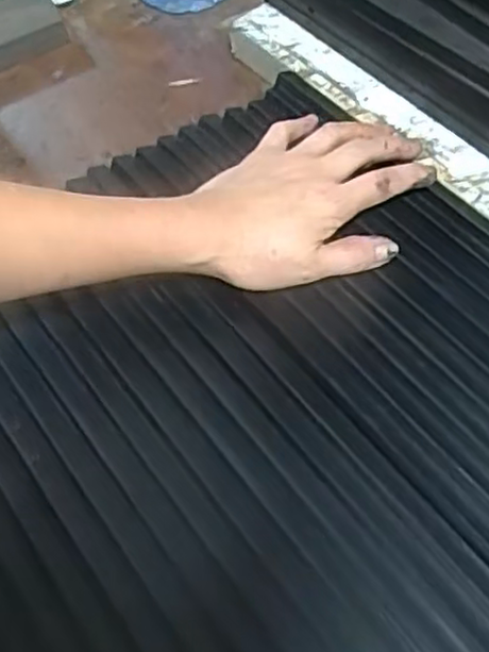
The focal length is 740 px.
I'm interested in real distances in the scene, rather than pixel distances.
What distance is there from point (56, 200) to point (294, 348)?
0.159 m

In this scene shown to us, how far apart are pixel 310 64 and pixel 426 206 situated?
0.158m

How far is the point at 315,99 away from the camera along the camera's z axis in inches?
20.87

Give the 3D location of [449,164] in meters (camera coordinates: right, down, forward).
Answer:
(0.137, -0.109, 0.486)

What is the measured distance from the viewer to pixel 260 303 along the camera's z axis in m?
0.453

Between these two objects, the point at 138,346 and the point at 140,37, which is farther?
the point at 140,37

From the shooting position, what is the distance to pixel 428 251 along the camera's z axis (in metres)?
0.455

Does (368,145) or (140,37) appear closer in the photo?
(368,145)

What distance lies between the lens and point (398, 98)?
0.518m

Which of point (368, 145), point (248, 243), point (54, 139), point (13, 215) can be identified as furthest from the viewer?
point (54, 139)

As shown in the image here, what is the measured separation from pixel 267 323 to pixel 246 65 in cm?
27.1

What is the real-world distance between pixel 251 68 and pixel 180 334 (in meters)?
0.279

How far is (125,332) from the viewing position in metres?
0.452

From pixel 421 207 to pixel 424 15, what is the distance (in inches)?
4.76

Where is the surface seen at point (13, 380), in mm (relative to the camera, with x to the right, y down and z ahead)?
(-135, 30, 444)

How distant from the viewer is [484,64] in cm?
42.7

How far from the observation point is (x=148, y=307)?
456 millimetres

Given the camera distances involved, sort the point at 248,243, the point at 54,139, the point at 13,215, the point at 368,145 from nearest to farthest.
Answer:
the point at 13,215, the point at 248,243, the point at 368,145, the point at 54,139

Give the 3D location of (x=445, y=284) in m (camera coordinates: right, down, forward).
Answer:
(0.122, -0.026, 0.446)

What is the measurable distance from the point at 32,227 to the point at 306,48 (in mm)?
280

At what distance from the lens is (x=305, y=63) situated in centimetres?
54.8

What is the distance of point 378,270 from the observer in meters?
0.450

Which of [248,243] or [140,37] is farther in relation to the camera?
[140,37]
